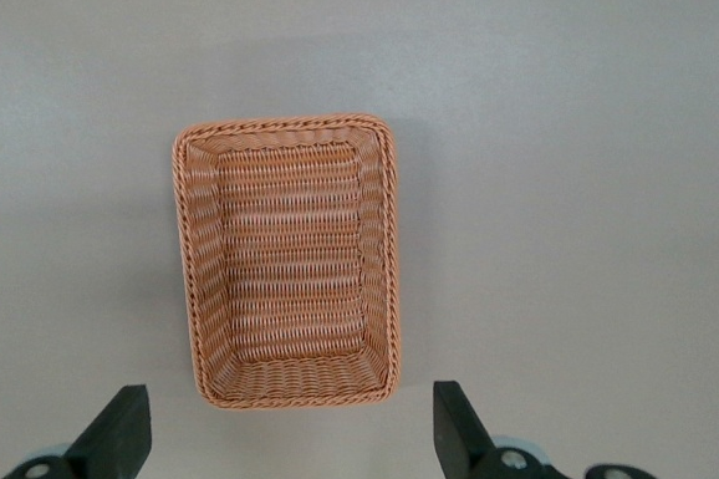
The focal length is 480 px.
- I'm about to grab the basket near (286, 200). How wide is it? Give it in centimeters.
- 23.9 centimeters
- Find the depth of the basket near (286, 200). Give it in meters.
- 0.585 meters
